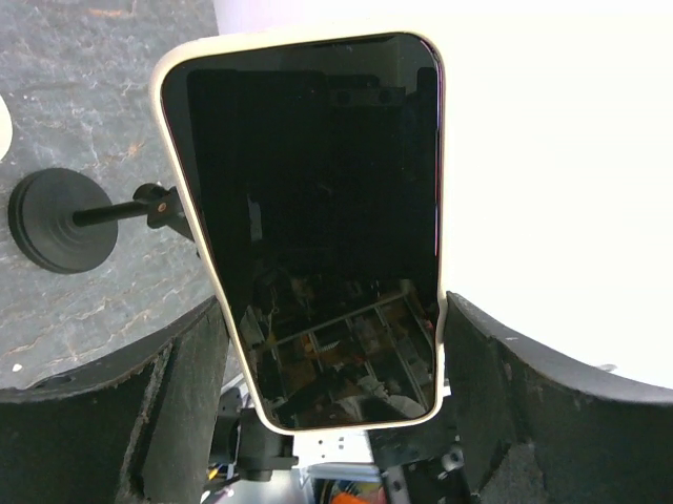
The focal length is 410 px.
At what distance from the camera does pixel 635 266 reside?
0.700 metres

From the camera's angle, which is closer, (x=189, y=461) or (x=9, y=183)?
(x=189, y=461)

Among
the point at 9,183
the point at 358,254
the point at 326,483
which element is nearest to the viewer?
the point at 358,254

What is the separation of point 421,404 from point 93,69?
54.6 cm

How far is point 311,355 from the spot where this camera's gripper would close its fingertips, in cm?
2.1

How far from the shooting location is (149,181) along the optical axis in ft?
1.838

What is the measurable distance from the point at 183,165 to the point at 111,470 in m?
0.072

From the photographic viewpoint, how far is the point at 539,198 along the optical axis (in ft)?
2.287

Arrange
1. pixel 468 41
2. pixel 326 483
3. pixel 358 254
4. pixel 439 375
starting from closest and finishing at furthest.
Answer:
pixel 358 254
pixel 439 375
pixel 468 41
pixel 326 483

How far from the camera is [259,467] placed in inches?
20.38

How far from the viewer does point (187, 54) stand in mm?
95

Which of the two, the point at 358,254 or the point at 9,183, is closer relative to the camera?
the point at 358,254

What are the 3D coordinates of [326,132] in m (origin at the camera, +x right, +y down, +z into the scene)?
(-0.004, -0.031, 0.104)

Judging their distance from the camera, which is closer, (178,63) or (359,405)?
(178,63)

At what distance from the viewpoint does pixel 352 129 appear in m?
0.104

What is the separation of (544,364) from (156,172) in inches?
23.27

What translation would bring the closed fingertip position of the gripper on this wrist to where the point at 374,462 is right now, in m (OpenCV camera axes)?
(0.021, 0.110, 0.103)

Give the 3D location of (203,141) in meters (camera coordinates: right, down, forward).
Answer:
(-0.036, -0.029, 0.105)

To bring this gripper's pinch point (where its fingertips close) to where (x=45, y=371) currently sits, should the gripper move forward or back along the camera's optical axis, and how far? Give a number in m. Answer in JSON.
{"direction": "forward", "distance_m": 0.250}

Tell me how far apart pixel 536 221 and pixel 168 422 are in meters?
0.730

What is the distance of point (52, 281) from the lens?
0.417 m

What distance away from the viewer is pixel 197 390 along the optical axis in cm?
10.9

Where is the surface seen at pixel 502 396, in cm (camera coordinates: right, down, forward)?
(3.5, 3.2, 9.1)

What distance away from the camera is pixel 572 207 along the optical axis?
2.264ft

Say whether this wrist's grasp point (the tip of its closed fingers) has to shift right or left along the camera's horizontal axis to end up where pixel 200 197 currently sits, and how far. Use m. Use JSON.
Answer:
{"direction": "left", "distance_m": 0.037}

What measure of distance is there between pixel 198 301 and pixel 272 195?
1.823 ft

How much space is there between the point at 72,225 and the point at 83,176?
0.204ft
